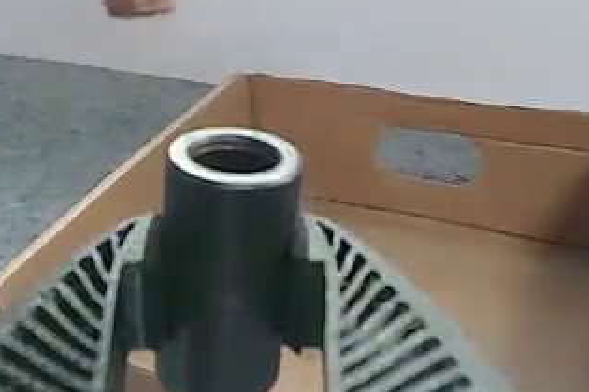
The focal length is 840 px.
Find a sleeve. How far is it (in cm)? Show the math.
Pixel: (230, 260)
Edge pixels: (146, 266), (301, 266)
Size in pixels = 301 − 146 = 155 px
True size ≈ 2.1 cm
Depth = focal length × true size ÷ size in pixels = 840 × 2.1 ÷ 155 = 11.4 cm
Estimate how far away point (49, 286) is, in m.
0.104
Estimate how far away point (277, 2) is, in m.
0.525
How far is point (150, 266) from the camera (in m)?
0.114
